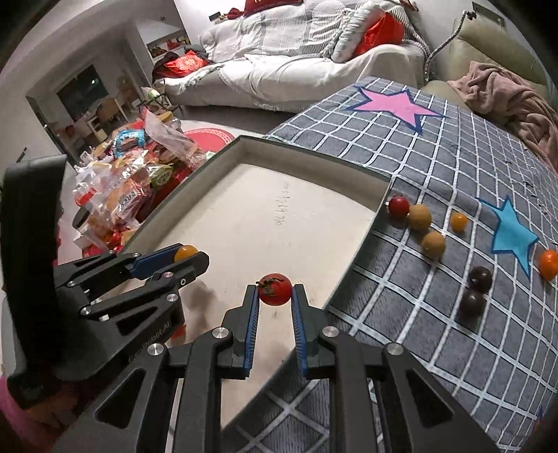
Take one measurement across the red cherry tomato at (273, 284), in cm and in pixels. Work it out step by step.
Real size: about 1.8 cm
Edges: (272, 273), (277, 306)
Apparent size = sqrt((277 - 272)^2 + (306 - 273)^2) = 33 px
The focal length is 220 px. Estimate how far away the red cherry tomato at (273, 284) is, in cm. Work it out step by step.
Distance = focal length * real size / apparent size = 220 * 1.8 / 33 = 12.0 cm
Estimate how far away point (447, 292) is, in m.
0.14
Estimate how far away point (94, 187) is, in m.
0.51
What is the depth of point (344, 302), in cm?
16.5
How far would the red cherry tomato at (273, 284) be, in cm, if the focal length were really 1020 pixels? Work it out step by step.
Distance = focal length * real size / apparent size = 1020 * 1.8 / 33 = 55.6 cm
